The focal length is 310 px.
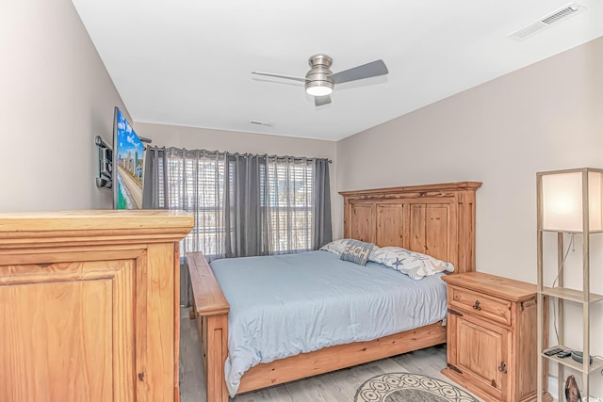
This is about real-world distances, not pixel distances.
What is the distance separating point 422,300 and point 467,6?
2.18 meters

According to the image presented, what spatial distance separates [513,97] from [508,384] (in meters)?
2.20

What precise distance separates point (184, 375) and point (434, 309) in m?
2.22

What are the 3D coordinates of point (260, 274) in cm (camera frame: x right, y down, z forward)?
(-41, 74, 307)

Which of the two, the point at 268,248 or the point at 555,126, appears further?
the point at 268,248

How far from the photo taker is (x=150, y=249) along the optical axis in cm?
67

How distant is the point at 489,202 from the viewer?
2.77 metres

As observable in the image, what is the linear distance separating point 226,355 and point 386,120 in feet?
10.8

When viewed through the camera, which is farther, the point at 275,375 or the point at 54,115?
the point at 275,375

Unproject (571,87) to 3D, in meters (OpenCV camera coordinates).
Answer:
(1.93, -0.82, 2.19)

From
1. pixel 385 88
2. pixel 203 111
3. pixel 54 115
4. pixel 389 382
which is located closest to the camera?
pixel 54 115

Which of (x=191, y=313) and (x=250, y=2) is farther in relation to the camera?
(x=191, y=313)

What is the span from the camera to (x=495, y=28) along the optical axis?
6.24 feet

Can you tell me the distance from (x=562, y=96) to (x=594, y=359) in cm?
180

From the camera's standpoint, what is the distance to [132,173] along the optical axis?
2.46 m

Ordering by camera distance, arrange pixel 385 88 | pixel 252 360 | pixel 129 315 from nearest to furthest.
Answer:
pixel 129 315 → pixel 252 360 → pixel 385 88

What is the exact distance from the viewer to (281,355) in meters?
2.13

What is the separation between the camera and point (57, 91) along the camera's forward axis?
149 cm

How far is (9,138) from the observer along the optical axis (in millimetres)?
1088

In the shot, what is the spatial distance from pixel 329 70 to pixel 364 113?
4.59 ft

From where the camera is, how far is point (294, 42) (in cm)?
205

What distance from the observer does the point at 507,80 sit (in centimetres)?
260

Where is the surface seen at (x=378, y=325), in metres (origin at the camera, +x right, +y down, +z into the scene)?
(0.62, 1.00, 2.46)
